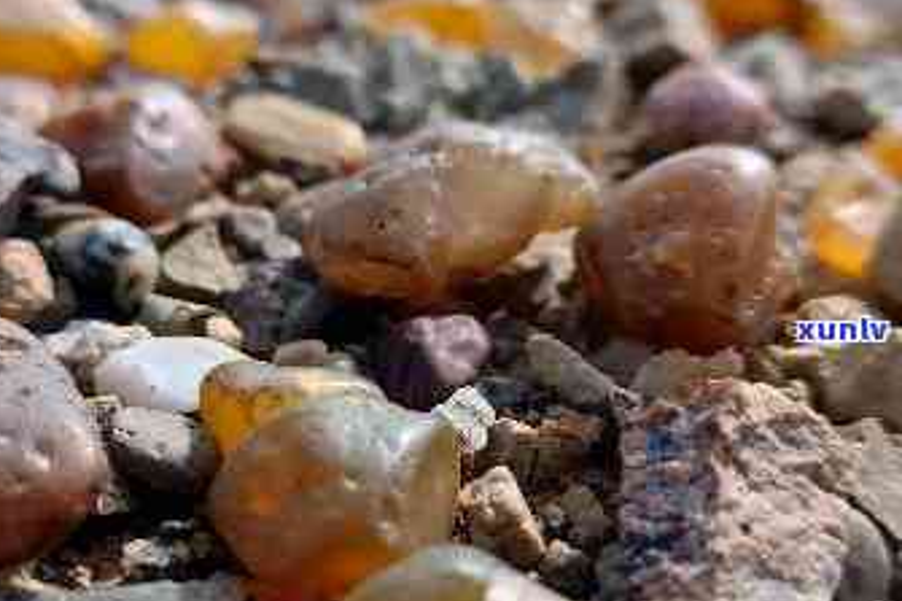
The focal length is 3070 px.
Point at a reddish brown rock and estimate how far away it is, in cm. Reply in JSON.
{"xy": [728, 524], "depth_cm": 21.7}
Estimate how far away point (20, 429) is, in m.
0.22
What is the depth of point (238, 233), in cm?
27.4
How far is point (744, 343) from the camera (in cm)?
25.2
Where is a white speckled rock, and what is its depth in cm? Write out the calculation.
Location: (162, 373)
Edges: (95, 386), (238, 357)
Apparent size = √((238 - 95)² + (386 - 357)²) = 146 px
Physical size ≈ 1.1 cm
Distance from the camera = focal length × physical size / apparent size = 3070 × 1.1 / 146 = 23.1 cm
